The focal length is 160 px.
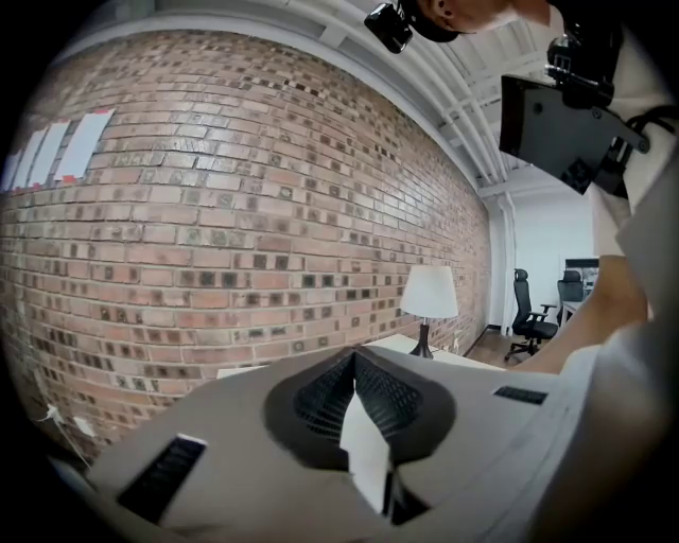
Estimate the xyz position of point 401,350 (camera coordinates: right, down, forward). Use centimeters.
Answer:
(22.8, 34.2, 59.5)

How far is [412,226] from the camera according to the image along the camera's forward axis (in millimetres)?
876

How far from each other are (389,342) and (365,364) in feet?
2.252

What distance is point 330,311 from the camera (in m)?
0.595

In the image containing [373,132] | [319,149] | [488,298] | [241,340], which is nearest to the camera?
[241,340]

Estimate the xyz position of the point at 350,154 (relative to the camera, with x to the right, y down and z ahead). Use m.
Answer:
(0.020, -0.518, 0.638)

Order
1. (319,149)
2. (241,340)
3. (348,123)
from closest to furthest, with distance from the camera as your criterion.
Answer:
(241,340) < (319,149) < (348,123)

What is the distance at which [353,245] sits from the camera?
0.652m

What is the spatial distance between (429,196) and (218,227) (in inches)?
47.36

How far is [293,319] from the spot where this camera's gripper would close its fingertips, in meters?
0.464

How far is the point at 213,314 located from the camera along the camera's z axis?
37.8 cm

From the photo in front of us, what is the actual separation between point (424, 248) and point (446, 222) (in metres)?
0.444

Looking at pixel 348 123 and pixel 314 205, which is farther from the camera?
pixel 348 123

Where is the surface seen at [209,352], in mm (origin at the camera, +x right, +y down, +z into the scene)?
(-413, 258, 361)

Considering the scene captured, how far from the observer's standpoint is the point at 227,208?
1.307 feet

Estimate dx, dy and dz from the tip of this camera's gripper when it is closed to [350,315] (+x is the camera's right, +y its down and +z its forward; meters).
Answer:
(0.011, 0.145, 0.535)

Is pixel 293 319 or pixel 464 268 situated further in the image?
pixel 464 268

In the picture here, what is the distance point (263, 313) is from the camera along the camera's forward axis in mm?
463

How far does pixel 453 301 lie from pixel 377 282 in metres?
0.336

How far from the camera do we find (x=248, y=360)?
16.78 inches

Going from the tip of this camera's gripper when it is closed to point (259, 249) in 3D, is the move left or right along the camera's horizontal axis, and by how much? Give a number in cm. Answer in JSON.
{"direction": "left", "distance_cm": 27.7}

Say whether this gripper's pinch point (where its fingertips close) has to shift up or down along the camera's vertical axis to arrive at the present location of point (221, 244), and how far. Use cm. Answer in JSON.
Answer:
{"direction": "up", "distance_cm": 12.1}

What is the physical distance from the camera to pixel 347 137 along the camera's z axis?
627mm

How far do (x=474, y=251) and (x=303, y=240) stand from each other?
2018 millimetres

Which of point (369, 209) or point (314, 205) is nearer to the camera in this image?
point (314, 205)

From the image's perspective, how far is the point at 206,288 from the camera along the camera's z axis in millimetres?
370

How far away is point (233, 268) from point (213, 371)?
1.110 feet
